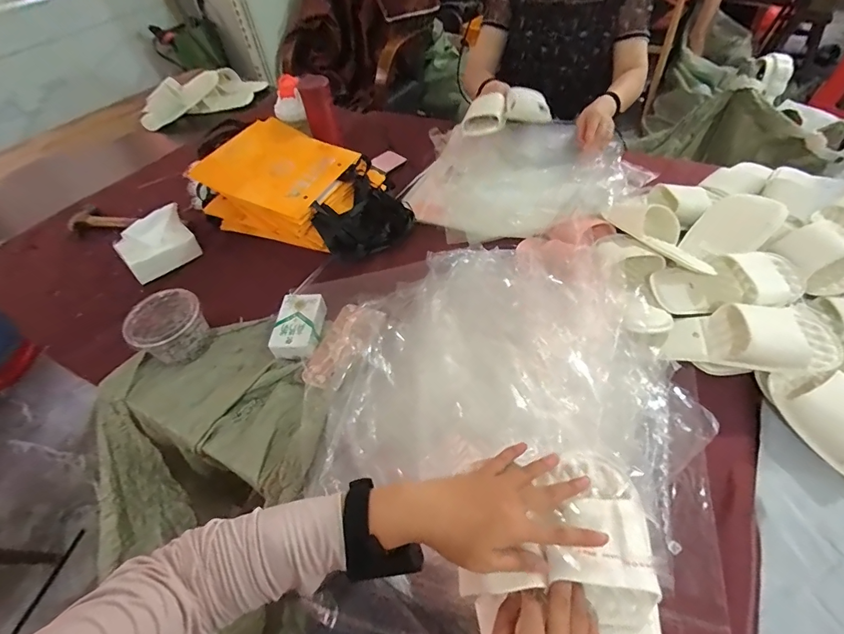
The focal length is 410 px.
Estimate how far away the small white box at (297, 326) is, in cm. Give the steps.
Opposite edges: (308, 294), (289, 359)
Actual size ≈ 11.4 cm
Size in the image = √((308 - 289)² + (359 - 294)²) = 68 px
Distance from the camera = focal length × actual size / size in the image = 410 × 11.4 / 68 = 68.7 cm
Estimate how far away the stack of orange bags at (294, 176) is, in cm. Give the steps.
Opposite edges: (186, 174), (384, 186)
Actual size ≈ 42.3 cm
Size in the image = √((384 - 186)² + (186 - 174)²) = 198 px
Distance from the camera = focal length × actual size / size in the image = 410 × 42.3 / 198 = 87.6 cm
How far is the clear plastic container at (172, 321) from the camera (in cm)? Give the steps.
Opposite edges: (121, 328), (211, 328)
Actual size ≈ 14.9 cm
Size in the image = 211 - 121 = 90 px
Distance from the camera = focal length × actual size / size in the image = 410 × 14.9 / 90 = 67.9 cm
